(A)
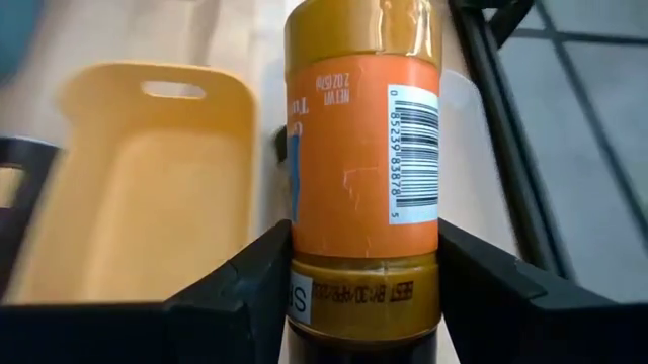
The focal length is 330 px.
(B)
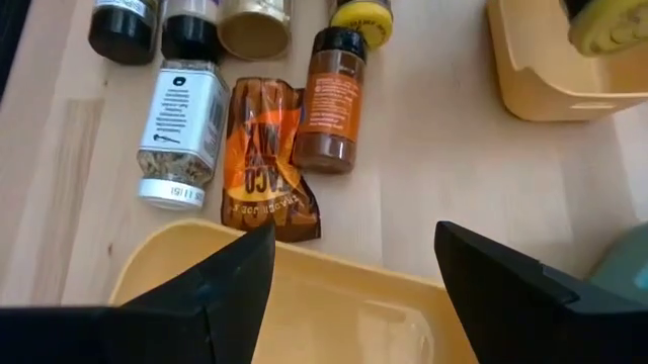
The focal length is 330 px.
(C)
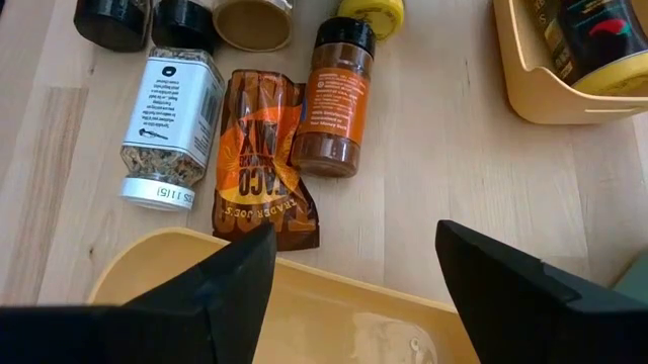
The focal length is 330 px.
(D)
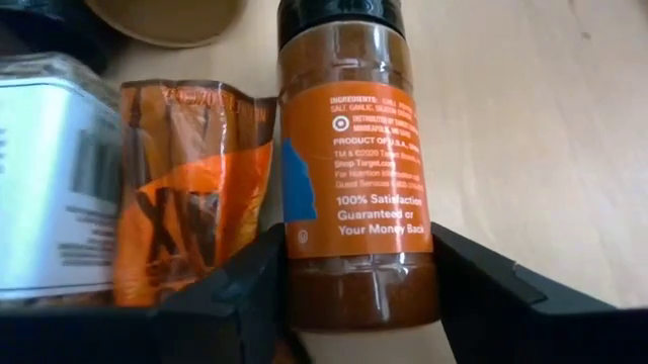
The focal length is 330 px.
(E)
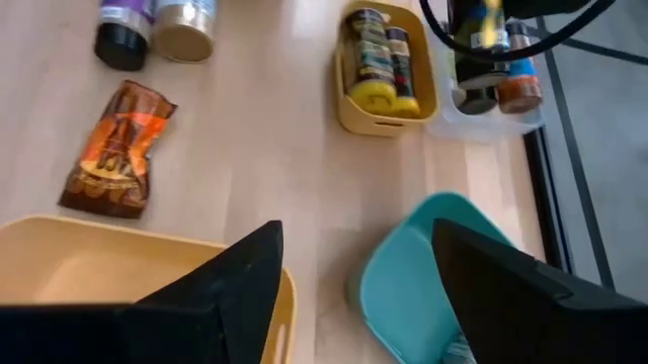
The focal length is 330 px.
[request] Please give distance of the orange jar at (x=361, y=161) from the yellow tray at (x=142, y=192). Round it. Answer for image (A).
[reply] approximately 18 cm
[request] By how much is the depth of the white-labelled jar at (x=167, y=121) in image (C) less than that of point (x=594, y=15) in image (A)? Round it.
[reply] 161 cm
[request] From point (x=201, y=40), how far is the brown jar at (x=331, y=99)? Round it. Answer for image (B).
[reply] approximately 12 cm
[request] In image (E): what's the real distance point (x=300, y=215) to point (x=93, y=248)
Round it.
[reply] approximately 18 cm
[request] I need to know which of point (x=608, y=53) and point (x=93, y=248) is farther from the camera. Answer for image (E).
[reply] point (x=608, y=53)
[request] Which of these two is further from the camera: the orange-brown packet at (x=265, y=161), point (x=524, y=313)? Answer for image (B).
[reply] the orange-brown packet at (x=265, y=161)
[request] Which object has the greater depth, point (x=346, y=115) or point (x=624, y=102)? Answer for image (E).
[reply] point (x=624, y=102)
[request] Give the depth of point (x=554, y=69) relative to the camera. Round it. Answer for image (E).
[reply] approximately 190 cm
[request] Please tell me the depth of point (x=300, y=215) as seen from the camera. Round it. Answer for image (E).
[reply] approximately 34 cm
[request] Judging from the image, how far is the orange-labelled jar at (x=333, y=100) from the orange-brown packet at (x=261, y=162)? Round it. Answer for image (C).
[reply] approximately 6 cm
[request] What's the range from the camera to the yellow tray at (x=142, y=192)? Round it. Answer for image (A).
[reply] approximately 21 cm
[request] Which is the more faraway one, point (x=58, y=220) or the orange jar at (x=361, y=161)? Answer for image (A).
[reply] point (x=58, y=220)
